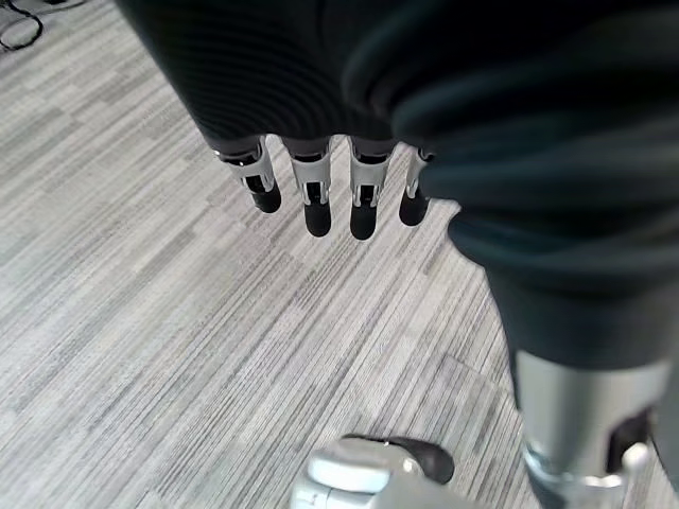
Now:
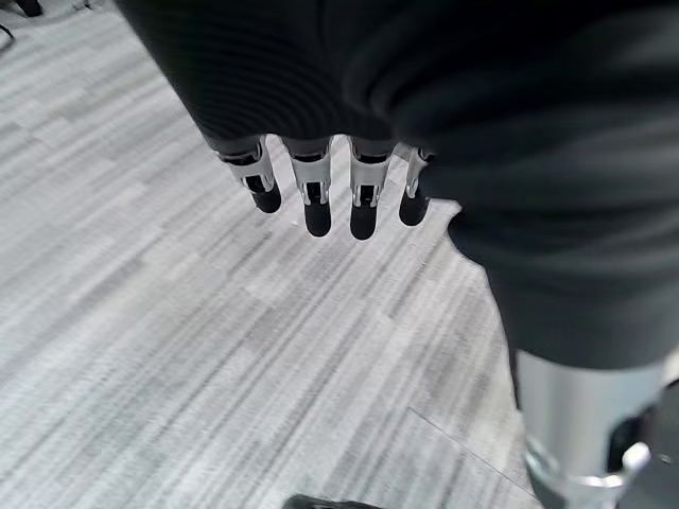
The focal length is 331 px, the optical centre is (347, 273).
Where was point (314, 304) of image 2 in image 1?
[352, 265]
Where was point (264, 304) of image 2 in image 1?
[307, 267]
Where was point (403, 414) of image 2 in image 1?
[441, 359]
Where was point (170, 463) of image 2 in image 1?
[239, 406]
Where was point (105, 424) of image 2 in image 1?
[179, 375]
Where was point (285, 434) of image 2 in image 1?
[337, 378]
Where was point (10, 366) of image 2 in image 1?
[88, 329]
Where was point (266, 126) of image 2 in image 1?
on the gripper
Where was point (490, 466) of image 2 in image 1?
hidden
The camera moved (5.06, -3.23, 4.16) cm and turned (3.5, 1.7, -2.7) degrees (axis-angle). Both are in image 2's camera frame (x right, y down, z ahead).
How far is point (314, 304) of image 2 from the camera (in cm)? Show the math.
In image 1: (352, 265)
Lens distortion: small
Corrected for the turn = (352, 265) rotated by (-3.5, -1.7, 2.7) degrees = (342, 285)
Disparity in x = 342 − 314 = 28 px
Pixels from centre = 342 − 347 = -5 px
Depth = (focal length × move right − pixels from centre × move ahead) / disparity = (331 × 5.06 − (-5) × 4.16) / 28 = (1674.86 − (-20.8)) / 28 = 1695.66 / 28 = 60.6 cm
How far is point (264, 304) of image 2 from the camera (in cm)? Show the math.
In image 1: (307, 267)
Lens distortion: small
Corrected for the turn = (307, 267) rotated by (-3.5, -1.7, 2.7) degrees = (297, 285)
Disparity in x = 297 − 264 = 33 px
Pixels from centre = 297 − 347 = -50 px
Depth = (focal length × move right − pixels from centre × move ahead) / disparity = (331 × 5.06 − (-50) × 4.16) / 33 = (1674.86 − (-208)) / 33 = 1882.86 / 33 = 57.1 cm
